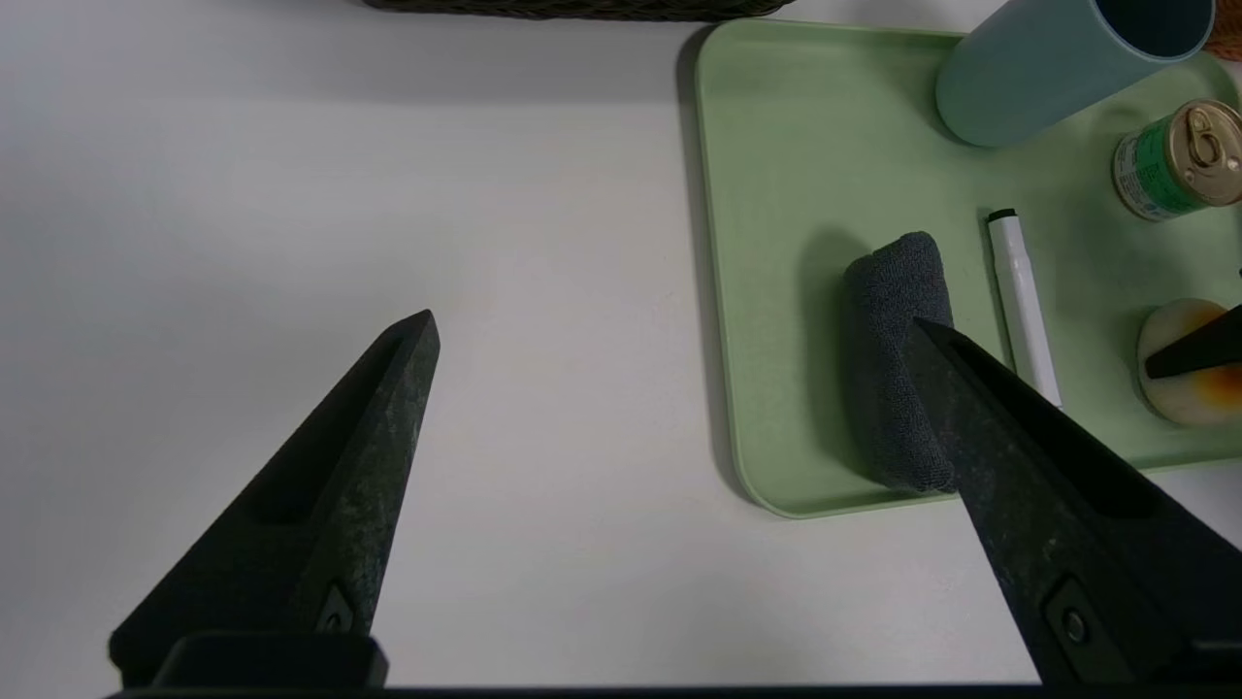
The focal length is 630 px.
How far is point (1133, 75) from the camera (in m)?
0.29
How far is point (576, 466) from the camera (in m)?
0.30
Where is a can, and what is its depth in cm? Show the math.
Pixel: (1160, 171)
Edge pixels: (1169, 114), (1191, 213)
Size in the image = sqrt((1191 - 1169)^2 + (213 - 114)^2) = 101 px
Real size: about 6.0 cm
Distance = focal length * real size / size in the image = 630 * 6.0 / 101 = 37.4 cm
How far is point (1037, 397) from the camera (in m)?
0.10
